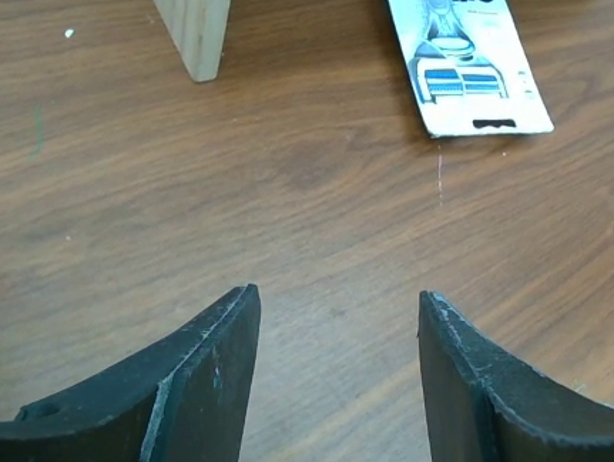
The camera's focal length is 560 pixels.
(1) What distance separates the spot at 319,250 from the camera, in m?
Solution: 0.322 meters
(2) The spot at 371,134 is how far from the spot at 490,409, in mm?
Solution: 302 millimeters
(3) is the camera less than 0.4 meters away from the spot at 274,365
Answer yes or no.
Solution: yes
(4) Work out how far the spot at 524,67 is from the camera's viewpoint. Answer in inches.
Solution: 15.5 inches
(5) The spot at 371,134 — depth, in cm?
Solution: 36.1 centimeters
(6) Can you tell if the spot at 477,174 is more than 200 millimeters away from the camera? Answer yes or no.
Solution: yes
